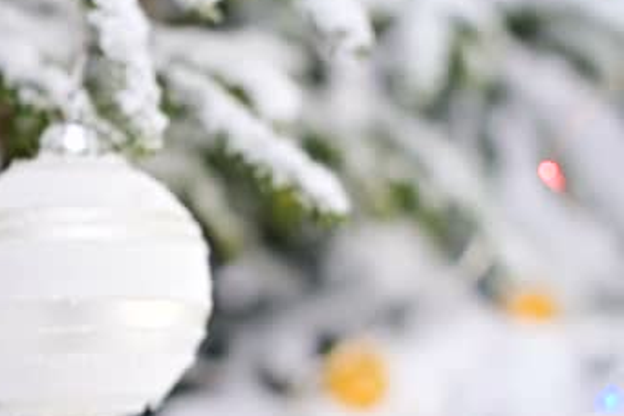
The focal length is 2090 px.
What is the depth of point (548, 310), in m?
0.923
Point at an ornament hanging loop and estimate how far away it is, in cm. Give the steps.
Location: (72, 131)
Endpoints: (61, 154), (88, 99)
Apparent size = sqrt((88 - 61)^2 + (154 - 99)^2) = 61 px
Actual size ≈ 2.0 cm
Distance = focal length * actual size / apparent size = 2090 * 2.0 / 61 = 68.5 cm
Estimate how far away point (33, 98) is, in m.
0.698
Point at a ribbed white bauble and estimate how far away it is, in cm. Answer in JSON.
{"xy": [83, 290], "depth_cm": 62.9}
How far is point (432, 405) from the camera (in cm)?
91.2
